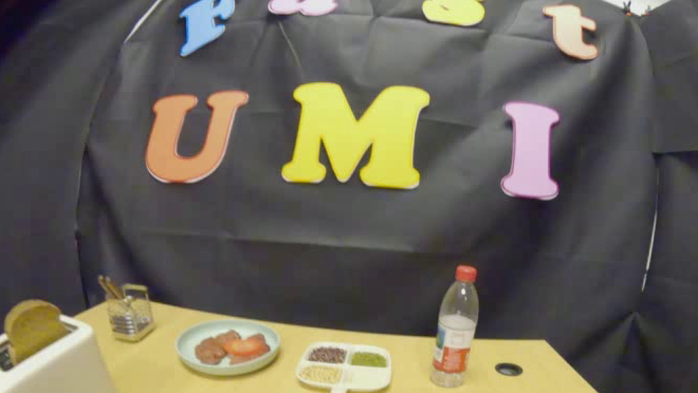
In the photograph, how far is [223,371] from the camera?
475mm

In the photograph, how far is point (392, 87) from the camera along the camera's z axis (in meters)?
0.89

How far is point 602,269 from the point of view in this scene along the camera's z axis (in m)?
0.73

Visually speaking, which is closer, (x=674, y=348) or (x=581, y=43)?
(x=674, y=348)

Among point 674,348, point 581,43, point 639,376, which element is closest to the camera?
point 674,348

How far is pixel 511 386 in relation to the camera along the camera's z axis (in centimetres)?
44.4

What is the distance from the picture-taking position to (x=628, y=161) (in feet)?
2.45

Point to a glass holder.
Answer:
(129, 312)

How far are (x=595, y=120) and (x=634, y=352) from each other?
818 millimetres

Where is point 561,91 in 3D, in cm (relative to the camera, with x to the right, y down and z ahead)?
(57.4, -39.5, 82.0)

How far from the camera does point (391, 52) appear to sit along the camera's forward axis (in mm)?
897

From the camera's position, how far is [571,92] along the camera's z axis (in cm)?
81.2

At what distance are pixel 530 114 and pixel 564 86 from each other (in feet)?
0.58

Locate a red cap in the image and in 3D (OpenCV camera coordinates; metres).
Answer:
[466, 274], at (0.178, 0.135, 0.484)

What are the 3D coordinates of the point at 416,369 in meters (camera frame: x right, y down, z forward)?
(0.109, 0.357, 0.534)

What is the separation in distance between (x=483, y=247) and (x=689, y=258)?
0.59 m

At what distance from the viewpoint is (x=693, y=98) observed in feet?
1.90

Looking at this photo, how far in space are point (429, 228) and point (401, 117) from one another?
1.134ft
